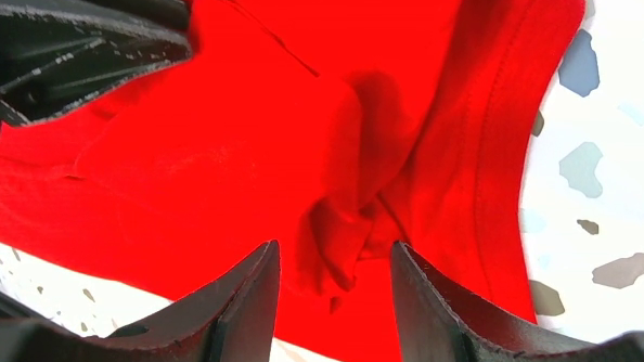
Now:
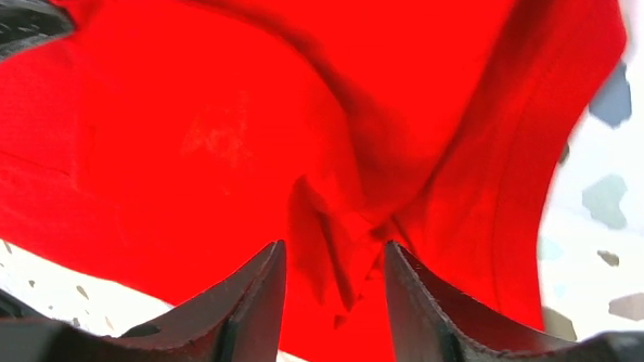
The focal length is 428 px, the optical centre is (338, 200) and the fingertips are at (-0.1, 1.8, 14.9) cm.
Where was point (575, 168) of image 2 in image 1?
[549, 138]
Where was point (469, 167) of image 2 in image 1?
[447, 144]
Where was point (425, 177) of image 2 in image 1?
[405, 155]
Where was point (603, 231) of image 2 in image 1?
[581, 200]
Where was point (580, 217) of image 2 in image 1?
[558, 186]
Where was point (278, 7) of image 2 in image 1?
out of view
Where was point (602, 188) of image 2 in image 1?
[578, 156]
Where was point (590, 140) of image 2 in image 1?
[562, 108]
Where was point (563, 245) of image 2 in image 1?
[545, 217]
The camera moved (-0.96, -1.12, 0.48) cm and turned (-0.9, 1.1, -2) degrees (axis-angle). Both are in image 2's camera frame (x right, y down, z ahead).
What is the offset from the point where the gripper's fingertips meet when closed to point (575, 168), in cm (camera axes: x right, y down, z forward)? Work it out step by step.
Match in image 1: (549, 138)
Lens distortion: small
Without the rotation = (549, 138) rotated by (0.9, -1.1, 2) degrees = (541, 139)
Parallax in x = 541 − 575 = -34 px
Pixels from centre = 541 − 338 = 203 px
Depth = (focal length × move right − pixels from centre × move ahead) / parallax = (428 × (-0.96) − 203 × 0.48) / (-34) = (-410.88 − 97.44) / (-34) = -508.32 / (-34) = 15.0 cm
Right of the camera = (x − centre x) × depth / focal length = (575 − 338) × 15.0 / 428 = 8.3 cm
Down from the camera = (y − centre y) × depth / focal length = (168 − 200) × 15.0 / 428 = -1.1 cm
From the fingertips = (right, down, depth) − fingertips = (8.3, -1.1, 15.0) − (-0.1, 1.8, 14.9) = (8.4, -2.9, 0.1) cm
Between the fingers? no
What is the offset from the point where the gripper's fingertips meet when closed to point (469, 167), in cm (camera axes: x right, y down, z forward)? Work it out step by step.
Match in image 1: (447, 144)
Lens distortion: small
Without the rotation = (447, 144) rotated by (0.9, -1.1, 2) degrees = (441, 141)
Parallax in x = 441 − 469 = -28 px
Pixels from centre = 441 − 338 = 103 px
Depth = (focal length × move right − pixels from centre × move ahead) / parallax = (428 × (-0.96) − 103 × 0.48) / (-28) = (-410.88 − 49.44) / (-28) = -460.32 / (-28) = 16.4 cm
Right of the camera = (x − centre x) × depth / focal length = (469 − 338) × 16.4 / 428 = 5.0 cm
Down from the camera = (y − centre y) × depth / focal length = (167 − 200) × 16.4 / 428 = -1.3 cm
From the fingertips = (right, down, depth) − fingertips = (5.0, -1.3, 16.4) − (-0.1, 1.8, 14.9) = (5.1, -3.1, 1.5) cm
Between the fingers? no
